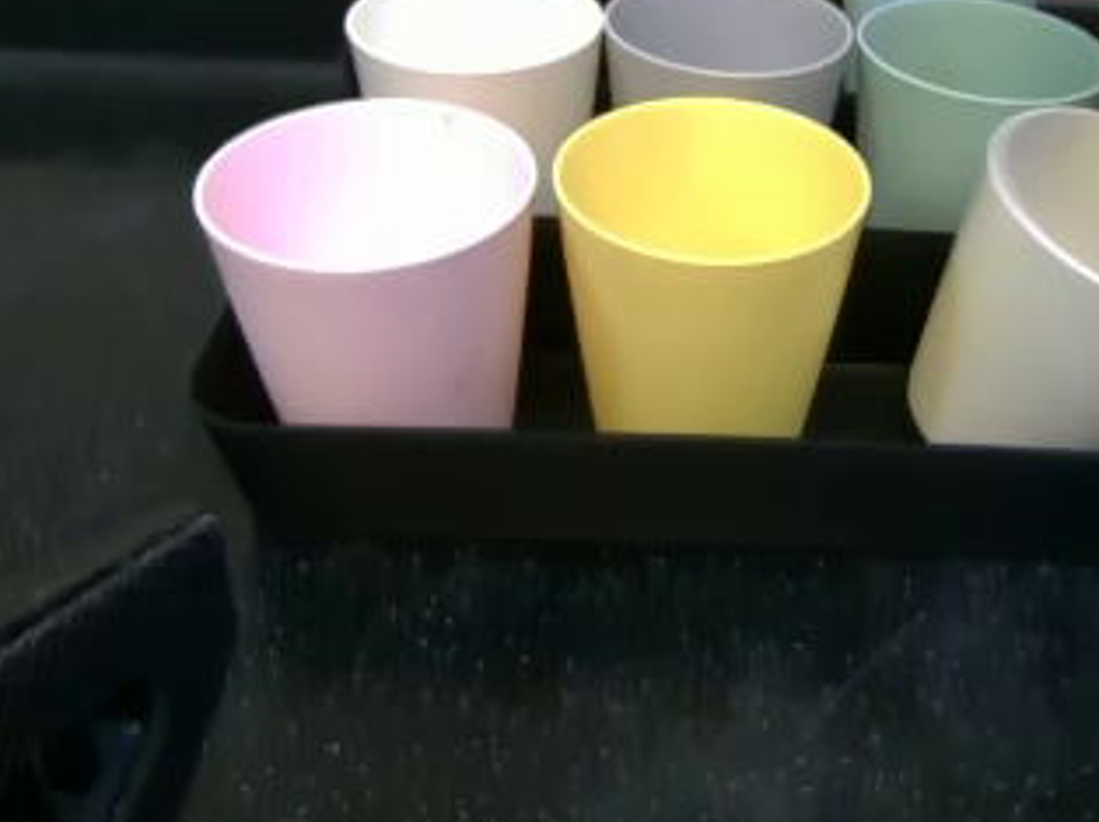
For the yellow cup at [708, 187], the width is 6.6 centimeters.
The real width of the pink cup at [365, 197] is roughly 6.7 centimeters.
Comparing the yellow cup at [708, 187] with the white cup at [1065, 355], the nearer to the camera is the white cup.
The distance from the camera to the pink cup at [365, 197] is 29.4 centimeters.
